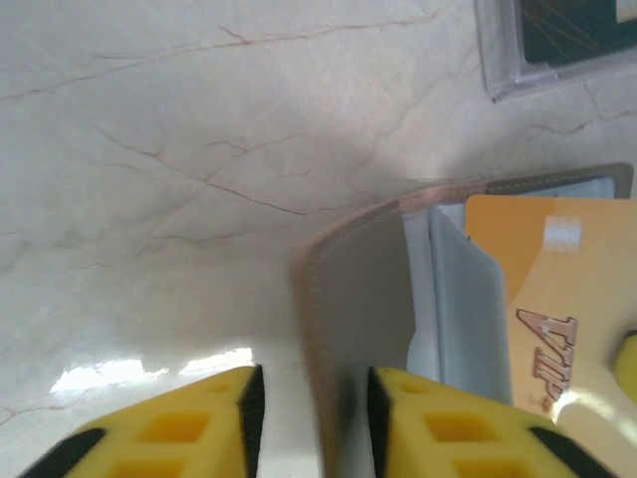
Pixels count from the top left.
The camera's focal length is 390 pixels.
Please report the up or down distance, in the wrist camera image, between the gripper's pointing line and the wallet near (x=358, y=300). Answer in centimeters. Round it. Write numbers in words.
up by one centimetre
